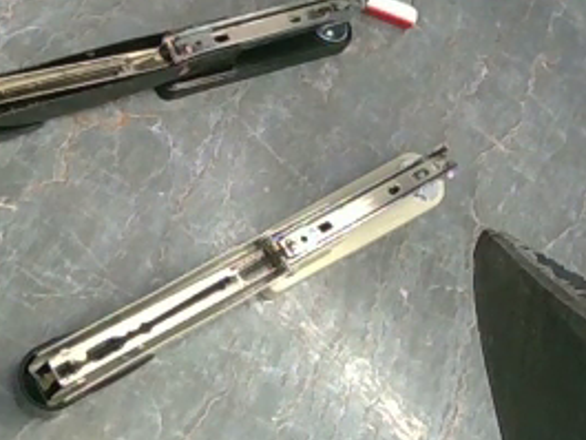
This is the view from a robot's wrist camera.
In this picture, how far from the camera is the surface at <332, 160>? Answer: In camera coordinates, the surface at <332, 160> has a depth of 50.9 cm.
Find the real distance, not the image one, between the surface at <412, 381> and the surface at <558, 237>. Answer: The surface at <412, 381> and the surface at <558, 237> are 16.8 cm apart.
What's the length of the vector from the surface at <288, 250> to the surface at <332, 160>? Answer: The distance of the surface at <288, 250> from the surface at <332, 160> is about 9.4 cm.
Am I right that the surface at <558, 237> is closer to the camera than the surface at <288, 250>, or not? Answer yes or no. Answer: no
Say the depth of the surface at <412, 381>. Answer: In camera coordinates, the surface at <412, 381> has a depth of 47.2 cm.
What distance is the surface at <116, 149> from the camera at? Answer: The surface at <116, 149> appears at a camera distance of 43.9 cm.
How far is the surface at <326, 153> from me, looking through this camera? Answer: The camera is separated from the surface at <326, 153> by 50.8 cm.
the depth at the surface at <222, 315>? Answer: In camera coordinates, the surface at <222, 315> has a depth of 42.4 cm.
